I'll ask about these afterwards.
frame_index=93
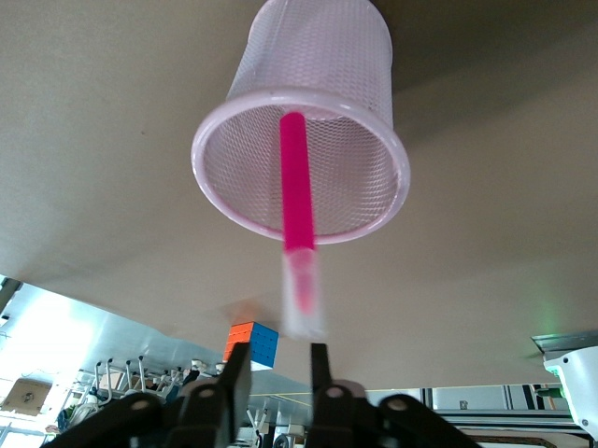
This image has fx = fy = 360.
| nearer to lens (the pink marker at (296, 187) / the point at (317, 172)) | The pink marker at (296, 187). |
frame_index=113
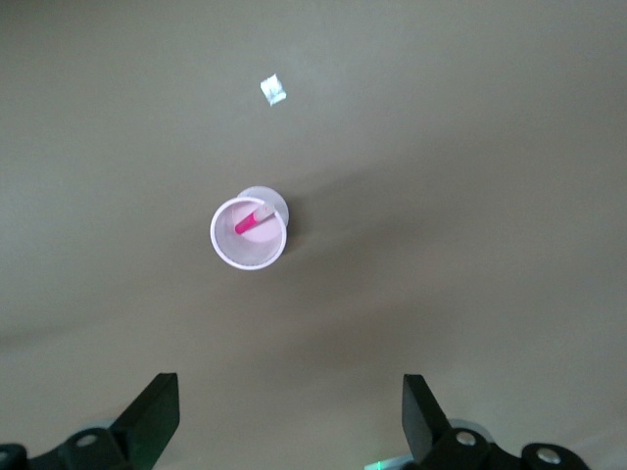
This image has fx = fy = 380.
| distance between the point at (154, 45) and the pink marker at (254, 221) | 0.250 metres. |
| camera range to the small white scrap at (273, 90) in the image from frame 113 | 0.481 metres. |
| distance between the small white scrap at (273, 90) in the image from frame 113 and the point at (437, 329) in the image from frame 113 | 0.425 metres. |
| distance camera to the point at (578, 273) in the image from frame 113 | 0.560 metres. |
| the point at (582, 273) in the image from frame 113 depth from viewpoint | 0.560 metres. |
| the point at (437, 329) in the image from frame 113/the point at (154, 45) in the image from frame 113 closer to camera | The point at (154, 45) in the image from frame 113. |
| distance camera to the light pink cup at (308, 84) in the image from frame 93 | 0.132 metres. |
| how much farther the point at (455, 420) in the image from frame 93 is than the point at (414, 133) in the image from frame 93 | 1.080 metres. |
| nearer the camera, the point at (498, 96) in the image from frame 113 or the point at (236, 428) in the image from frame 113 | The point at (498, 96) in the image from frame 113. |
